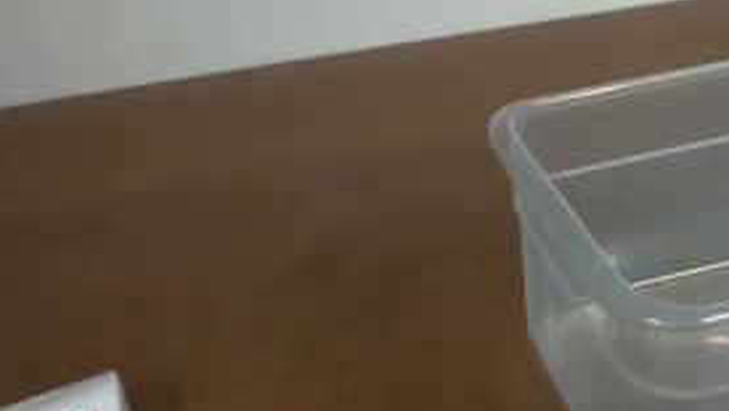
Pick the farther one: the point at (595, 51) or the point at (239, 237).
The point at (595, 51).
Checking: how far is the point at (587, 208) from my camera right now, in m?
Approx. 0.337 m.
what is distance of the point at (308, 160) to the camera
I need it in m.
Approx. 0.504 m.
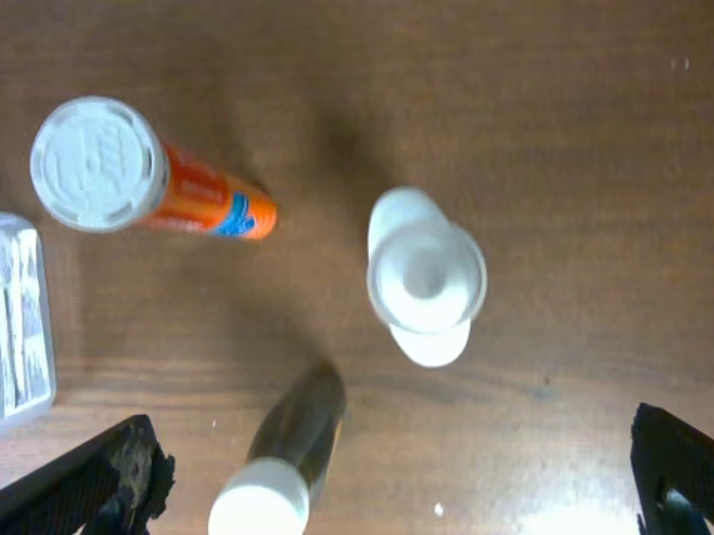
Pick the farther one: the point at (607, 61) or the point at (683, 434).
The point at (607, 61).
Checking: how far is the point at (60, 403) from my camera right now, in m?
Approx. 0.279 m.
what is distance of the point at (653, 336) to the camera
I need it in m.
Approx. 0.248 m.
